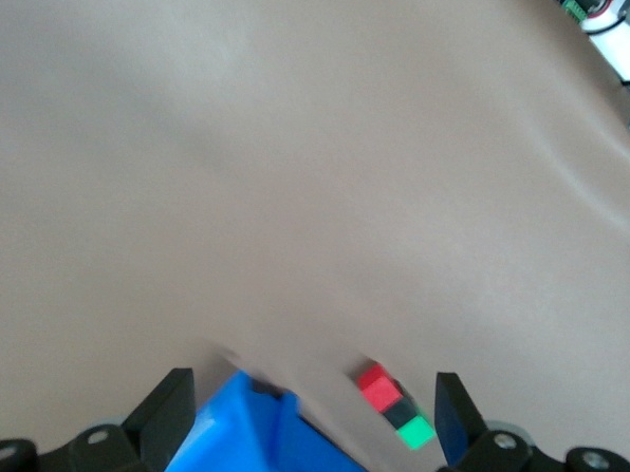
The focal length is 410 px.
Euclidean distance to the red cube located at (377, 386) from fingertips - 32 centimetres.
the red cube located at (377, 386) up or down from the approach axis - Down.
